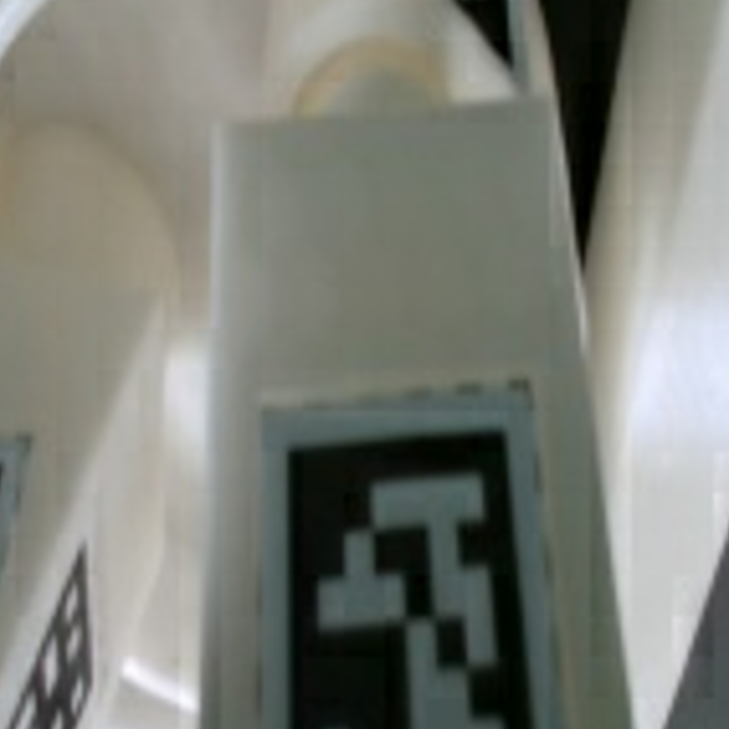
Question: quick q: the spot at x=38, y=531 under 0.04 m from the cam?
Answer: Nope

Question: What is the direct line distance between the spot at x=608, y=53 and the spot at x=79, y=433? (Unit: meters) Leave out the unit.
Answer: 0.09

Question: What's the depth to the spot at x=618, y=243? (Unit: meters) Leave out the unit.
Answer: 0.13

Question: Measure the spot at x=618, y=243 to the spot at x=125, y=187, straight line. (Unit: meters) Leave out the unit.
Answer: 0.08

Question: At what distance from the camera does the spot at x=79, y=433 appear? (Unit: meters) Leave out the unit.
Answer: 0.10

